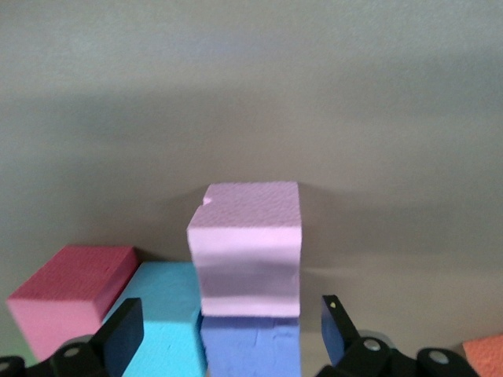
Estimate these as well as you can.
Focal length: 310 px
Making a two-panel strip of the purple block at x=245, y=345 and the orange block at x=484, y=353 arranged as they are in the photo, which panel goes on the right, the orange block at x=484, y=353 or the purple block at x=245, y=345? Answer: The orange block.
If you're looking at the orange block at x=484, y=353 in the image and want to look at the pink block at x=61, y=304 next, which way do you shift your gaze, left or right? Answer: Left.
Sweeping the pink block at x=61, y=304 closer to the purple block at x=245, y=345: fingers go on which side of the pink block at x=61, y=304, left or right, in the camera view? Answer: Left.
